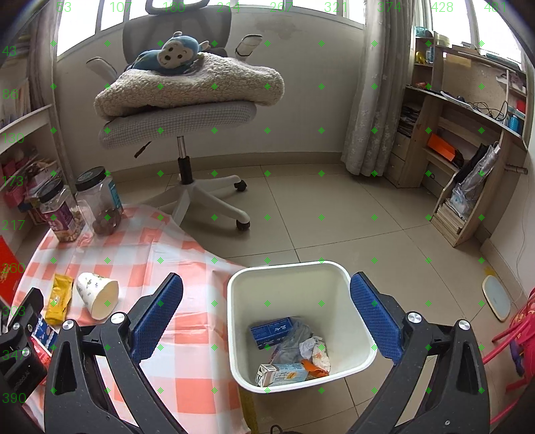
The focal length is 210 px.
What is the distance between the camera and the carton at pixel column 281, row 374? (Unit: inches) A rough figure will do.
14 inches
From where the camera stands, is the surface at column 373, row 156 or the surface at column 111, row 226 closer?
The surface at column 111, row 226
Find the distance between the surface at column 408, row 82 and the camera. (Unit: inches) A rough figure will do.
41 inches
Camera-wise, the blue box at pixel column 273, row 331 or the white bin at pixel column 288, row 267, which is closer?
The white bin
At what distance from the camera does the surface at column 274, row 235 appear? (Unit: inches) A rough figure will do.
33 inches
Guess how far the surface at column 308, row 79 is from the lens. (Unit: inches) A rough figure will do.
42 inches
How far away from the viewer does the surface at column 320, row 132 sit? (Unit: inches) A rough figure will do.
52 inches
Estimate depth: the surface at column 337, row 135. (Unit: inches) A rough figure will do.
53 inches
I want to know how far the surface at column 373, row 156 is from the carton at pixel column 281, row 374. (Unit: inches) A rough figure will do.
50 inches
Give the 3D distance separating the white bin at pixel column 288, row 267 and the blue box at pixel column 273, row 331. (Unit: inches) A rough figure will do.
8 inches
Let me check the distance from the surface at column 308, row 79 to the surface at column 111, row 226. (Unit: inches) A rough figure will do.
51 inches
